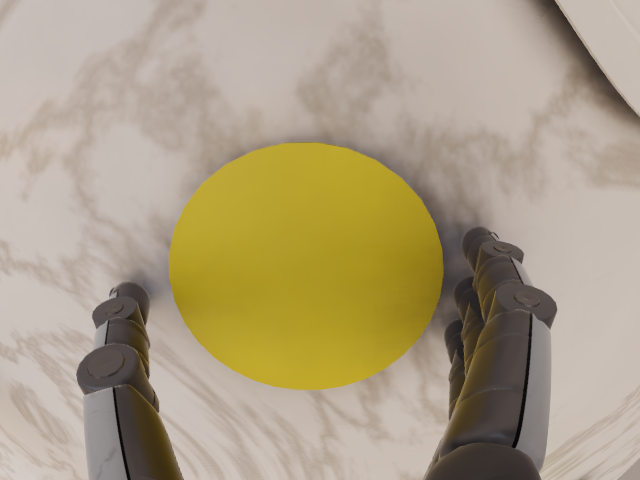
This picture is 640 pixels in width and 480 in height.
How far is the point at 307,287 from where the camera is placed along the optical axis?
12.2cm

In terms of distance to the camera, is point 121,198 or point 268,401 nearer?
point 121,198

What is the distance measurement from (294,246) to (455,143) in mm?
74

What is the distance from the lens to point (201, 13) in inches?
3.78

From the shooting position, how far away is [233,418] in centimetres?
17.5

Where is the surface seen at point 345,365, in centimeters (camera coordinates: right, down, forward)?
(1.1, 5.5, 13.8)

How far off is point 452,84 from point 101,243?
0.165m

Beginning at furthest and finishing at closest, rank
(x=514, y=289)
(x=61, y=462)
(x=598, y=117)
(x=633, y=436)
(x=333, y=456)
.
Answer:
1. (x=633, y=436)
2. (x=61, y=462)
3. (x=333, y=456)
4. (x=598, y=117)
5. (x=514, y=289)

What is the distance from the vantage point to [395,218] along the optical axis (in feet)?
0.377

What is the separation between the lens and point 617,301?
0.157 meters

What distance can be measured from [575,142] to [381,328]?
12.6 cm

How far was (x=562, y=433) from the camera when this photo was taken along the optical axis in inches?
8.62

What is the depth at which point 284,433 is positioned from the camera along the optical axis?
0.597ft

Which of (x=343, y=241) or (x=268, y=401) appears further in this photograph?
(x=268, y=401)

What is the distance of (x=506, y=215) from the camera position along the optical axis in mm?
131

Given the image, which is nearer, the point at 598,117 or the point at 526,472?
the point at 526,472

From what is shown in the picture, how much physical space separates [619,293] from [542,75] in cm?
15.8

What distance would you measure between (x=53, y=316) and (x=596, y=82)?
31.6cm

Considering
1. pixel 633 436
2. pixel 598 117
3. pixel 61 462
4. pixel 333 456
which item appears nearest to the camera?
pixel 598 117

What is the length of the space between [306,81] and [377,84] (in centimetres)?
2.6

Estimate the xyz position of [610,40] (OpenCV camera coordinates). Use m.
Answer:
(0.125, -0.086, 0.083)

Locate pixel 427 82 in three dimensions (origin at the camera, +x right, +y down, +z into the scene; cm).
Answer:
(4.0, -5.9, 10.9)

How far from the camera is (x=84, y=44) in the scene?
0.312 feet
